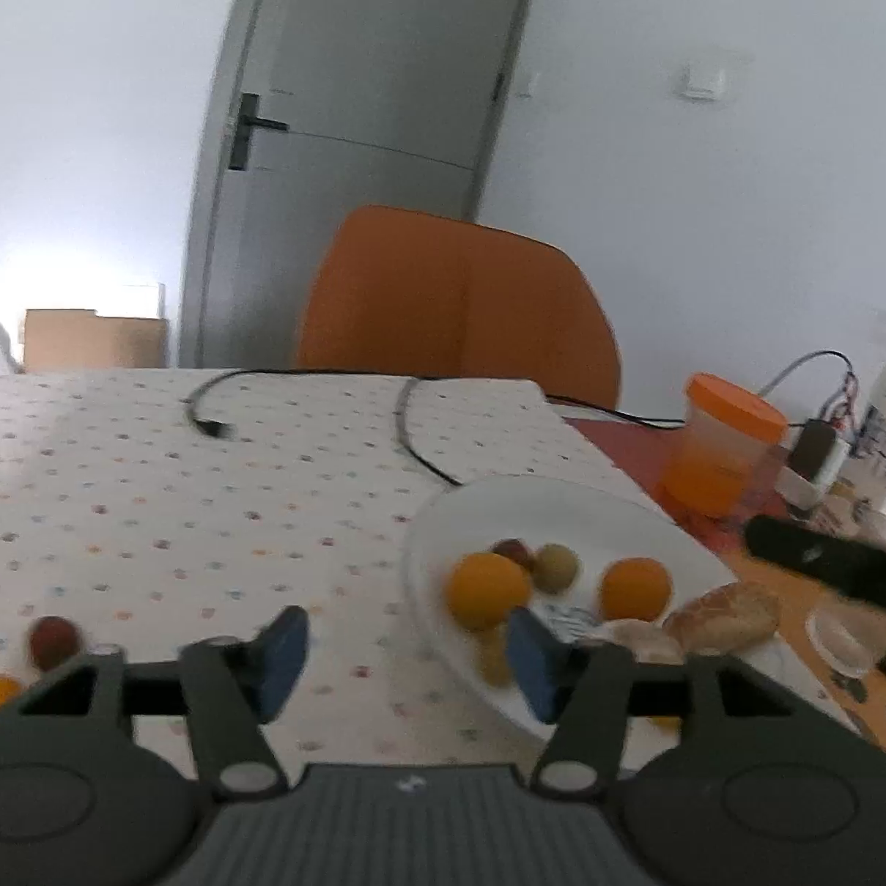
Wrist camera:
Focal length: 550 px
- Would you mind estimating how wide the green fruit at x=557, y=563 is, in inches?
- 1.1 in
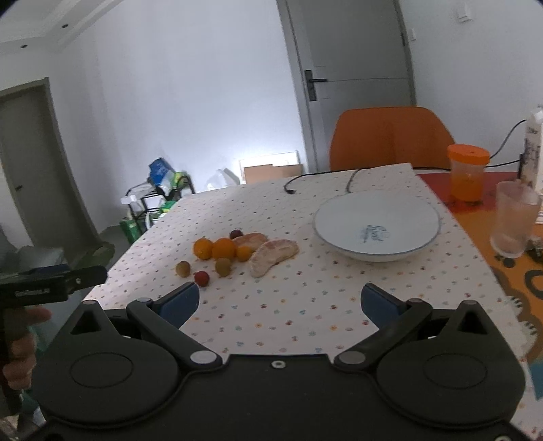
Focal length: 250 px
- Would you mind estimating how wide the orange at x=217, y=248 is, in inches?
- 1.6 in
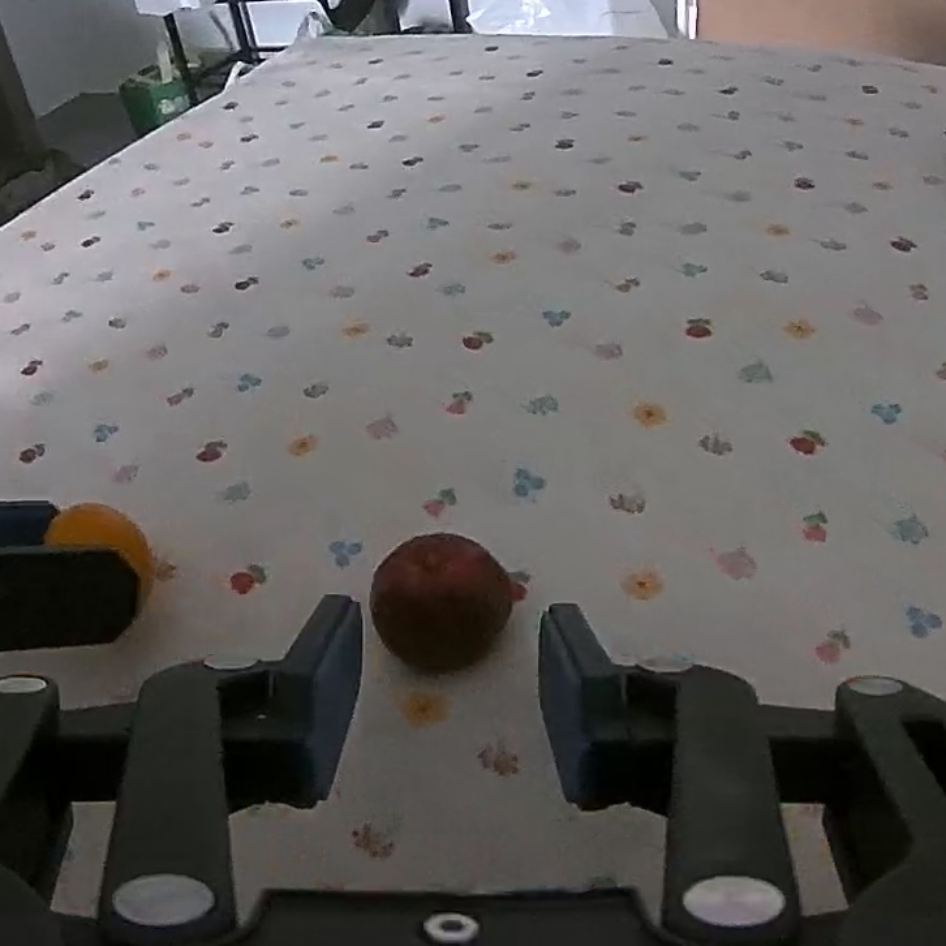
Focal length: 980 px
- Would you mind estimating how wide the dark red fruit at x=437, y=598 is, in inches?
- 1.0 in
